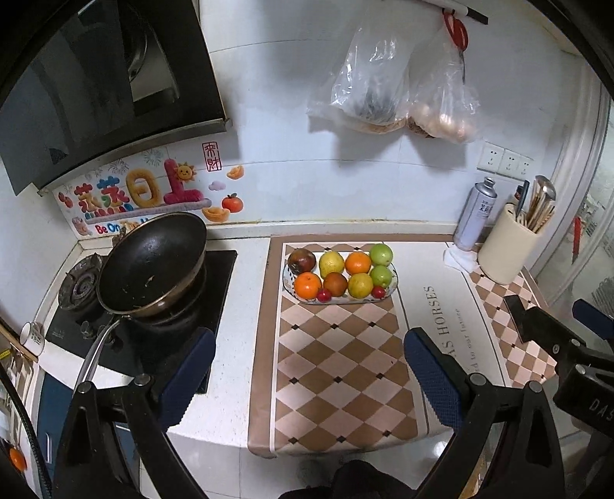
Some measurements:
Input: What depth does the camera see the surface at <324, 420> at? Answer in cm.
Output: Around 34 cm
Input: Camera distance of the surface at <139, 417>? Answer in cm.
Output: Around 5 cm
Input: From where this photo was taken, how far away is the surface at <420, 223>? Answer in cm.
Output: Around 68 cm
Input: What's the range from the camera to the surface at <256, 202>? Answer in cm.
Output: Around 64 cm
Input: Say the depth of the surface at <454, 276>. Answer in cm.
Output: Around 57 cm
